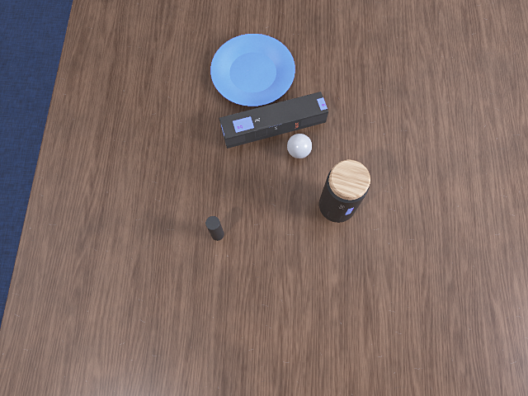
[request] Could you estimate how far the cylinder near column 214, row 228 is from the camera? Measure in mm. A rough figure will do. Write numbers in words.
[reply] six hundred eighty-one millimetres
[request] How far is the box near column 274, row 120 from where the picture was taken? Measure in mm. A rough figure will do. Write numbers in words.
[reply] seven hundred seventy-four millimetres
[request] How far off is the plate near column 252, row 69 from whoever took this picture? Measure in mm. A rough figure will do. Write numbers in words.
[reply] eight hundred forty-nine millimetres
